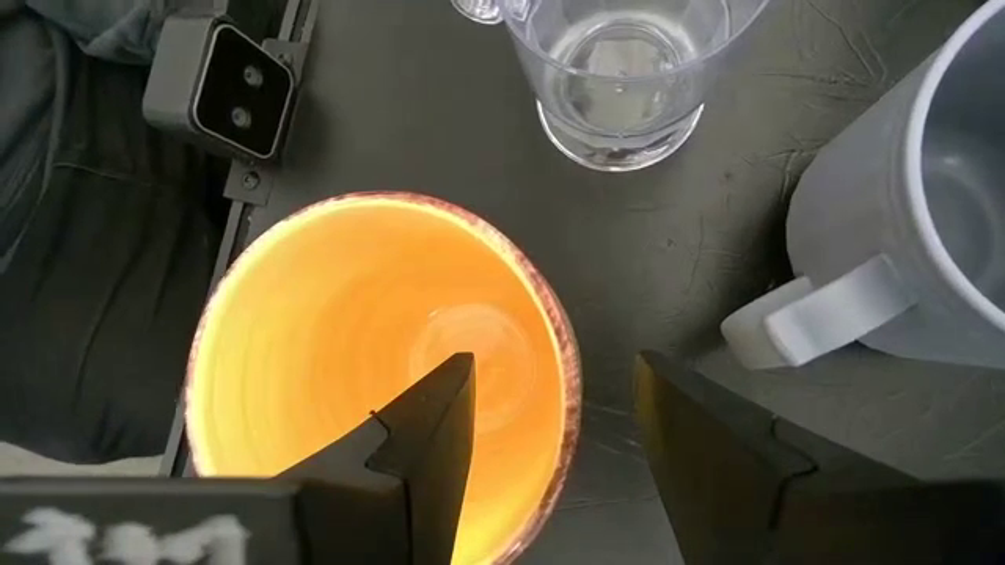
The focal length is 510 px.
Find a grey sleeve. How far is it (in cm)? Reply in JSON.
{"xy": [113, 25], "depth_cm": 50.1}
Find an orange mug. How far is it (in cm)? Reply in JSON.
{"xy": [382, 283], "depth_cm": 15.5}
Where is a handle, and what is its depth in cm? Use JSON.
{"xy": [804, 320], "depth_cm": 11.5}
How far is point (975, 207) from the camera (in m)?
0.171
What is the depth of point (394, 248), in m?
0.136
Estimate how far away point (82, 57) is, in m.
0.532
